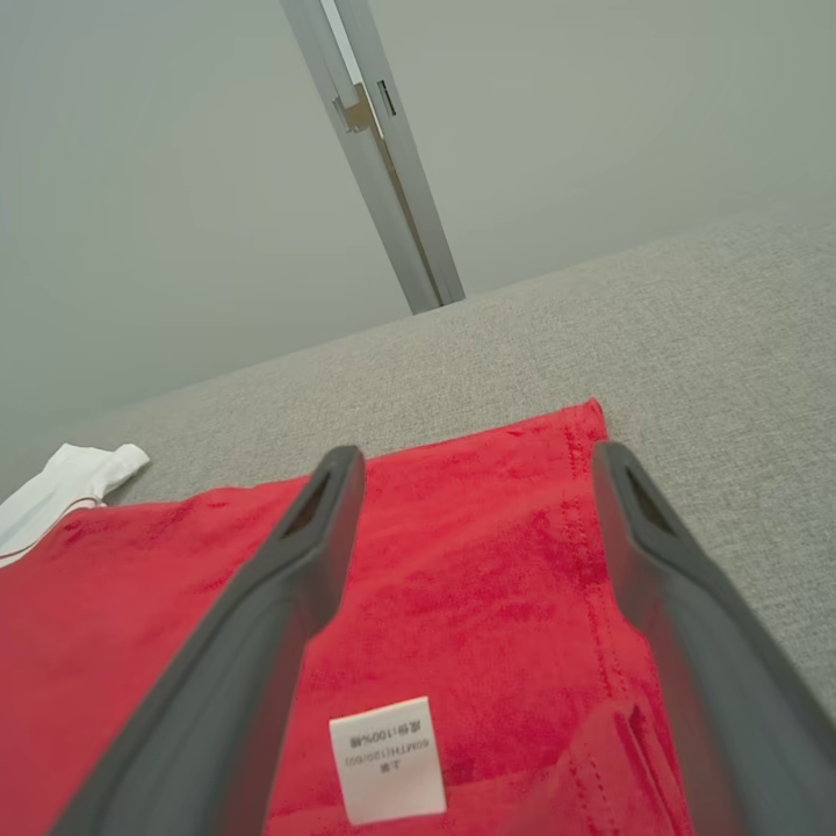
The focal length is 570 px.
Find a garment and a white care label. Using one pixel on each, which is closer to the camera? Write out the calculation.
Garment: at (16, 654), depth ≈ 25.3 cm
White care label: at (382, 752), depth ≈ 15.6 cm
Depths: 15.6 < 25.3
Answer: white care label
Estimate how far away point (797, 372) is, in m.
0.248
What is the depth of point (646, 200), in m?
0.672
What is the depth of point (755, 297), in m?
0.305
